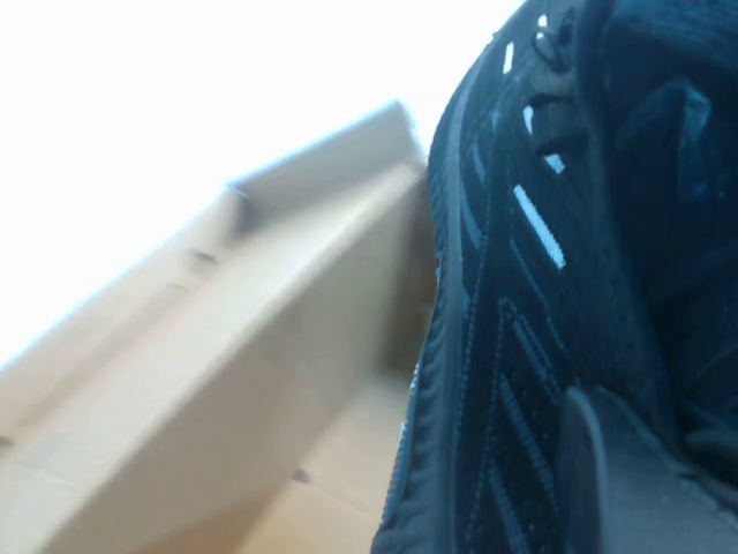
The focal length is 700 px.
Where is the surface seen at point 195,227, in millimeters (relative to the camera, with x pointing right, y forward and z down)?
(-130, 539, -50)

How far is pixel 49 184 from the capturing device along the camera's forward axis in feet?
1.455

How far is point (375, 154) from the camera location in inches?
18.95

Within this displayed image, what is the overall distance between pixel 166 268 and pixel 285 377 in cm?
17.8

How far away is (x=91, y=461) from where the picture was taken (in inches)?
12.31

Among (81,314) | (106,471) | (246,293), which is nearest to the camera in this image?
(106,471)

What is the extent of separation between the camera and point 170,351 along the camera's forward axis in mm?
391

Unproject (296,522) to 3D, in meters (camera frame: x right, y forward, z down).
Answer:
(-0.039, 0.402, 0.131)

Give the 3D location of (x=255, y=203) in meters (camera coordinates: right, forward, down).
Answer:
(-0.089, 0.570, -0.073)

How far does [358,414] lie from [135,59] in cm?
28.1

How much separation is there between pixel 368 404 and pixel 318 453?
0.150 ft

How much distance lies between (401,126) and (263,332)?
0.583 feet

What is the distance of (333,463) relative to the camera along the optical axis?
0.426m

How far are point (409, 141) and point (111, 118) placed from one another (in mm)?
199

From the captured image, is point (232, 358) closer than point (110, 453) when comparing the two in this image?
No

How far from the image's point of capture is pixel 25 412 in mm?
442

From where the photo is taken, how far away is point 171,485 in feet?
1.107

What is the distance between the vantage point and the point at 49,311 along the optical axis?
0.462 m

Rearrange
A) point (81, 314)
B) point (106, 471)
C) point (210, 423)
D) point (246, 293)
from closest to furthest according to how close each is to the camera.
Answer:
point (106, 471)
point (210, 423)
point (246, 293)
point (81, 314)

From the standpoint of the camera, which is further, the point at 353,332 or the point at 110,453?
the point at 353,332

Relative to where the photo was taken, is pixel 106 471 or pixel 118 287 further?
pixel 118 287

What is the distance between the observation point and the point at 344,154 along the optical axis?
1.628ft

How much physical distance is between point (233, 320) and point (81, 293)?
164 millimetres
